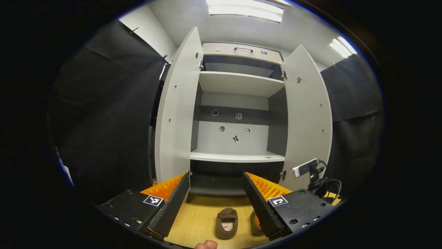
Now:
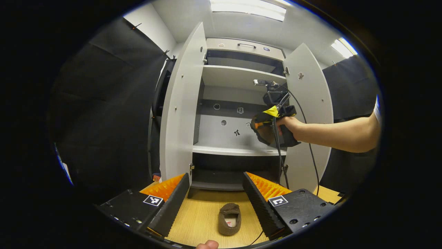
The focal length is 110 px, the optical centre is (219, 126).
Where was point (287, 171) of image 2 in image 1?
[286, 176]
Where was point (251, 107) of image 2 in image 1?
[250, 112]
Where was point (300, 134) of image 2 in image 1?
moved
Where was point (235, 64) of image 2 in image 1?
[233, 69]
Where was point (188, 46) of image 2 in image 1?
[181, 53]
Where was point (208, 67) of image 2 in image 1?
[204, 74]
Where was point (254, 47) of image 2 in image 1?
[251, 50]
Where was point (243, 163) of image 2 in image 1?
[242, 169]
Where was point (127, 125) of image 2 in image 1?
[127, 131]
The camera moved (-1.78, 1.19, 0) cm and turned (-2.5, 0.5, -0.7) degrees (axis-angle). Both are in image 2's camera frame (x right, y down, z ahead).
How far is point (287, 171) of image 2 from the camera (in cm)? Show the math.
Match in image 1: (286, 176)
Lens distortion: too large to triangulate
Depth ~ 43.4 cm
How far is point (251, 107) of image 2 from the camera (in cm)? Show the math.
Match in image 1: (250, 112)
Lens distortion: small
Corrected for the turn = (250, 112) rotated by (2.5, -0.5, 0.7) degrees = (249, 108)
Shift in x = 249 - 251 = -2 px, too small to triangulate
Depth ~ 76.0 cm
